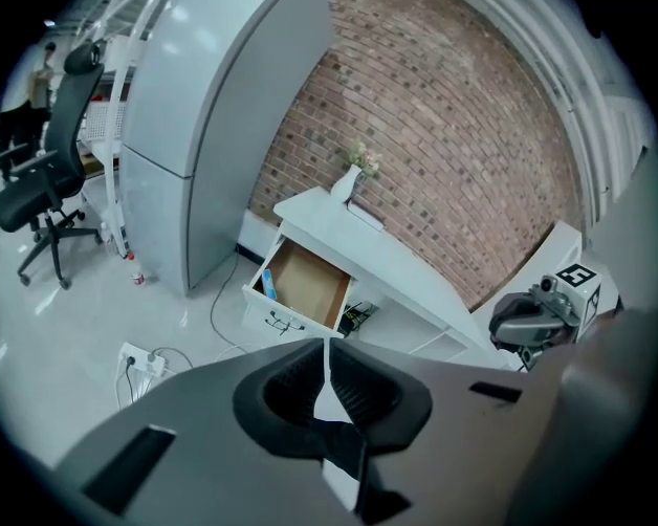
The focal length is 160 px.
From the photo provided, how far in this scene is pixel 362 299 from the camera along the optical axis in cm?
127.4

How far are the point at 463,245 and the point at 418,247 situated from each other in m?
0.397

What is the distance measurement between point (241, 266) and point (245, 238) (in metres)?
0.229

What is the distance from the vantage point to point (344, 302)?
1.863 ft

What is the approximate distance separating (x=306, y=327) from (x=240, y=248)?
105.7 centimetres

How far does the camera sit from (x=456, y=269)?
1143 mm

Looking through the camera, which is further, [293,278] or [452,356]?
[452,356]

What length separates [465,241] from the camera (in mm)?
1008

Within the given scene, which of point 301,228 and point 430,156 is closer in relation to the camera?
point 301,228

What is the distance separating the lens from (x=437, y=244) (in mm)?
1059

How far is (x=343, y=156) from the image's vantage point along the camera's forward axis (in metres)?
0.850

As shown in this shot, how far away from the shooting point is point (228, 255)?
45.67 inches

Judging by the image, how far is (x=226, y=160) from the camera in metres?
0.550

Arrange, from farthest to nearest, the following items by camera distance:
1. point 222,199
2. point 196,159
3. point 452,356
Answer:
1. point 452,356
2. point 222,199
3. point 196,159

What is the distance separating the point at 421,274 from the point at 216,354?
1207 mm

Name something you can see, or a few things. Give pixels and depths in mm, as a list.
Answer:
- drawer (309, 289): 639 mm
- vase (346, 184): 832 mm

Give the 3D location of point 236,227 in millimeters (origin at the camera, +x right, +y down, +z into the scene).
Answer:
(-670, -255, 1040)

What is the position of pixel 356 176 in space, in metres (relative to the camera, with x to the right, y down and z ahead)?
(0.156, -0.487, 0.822)
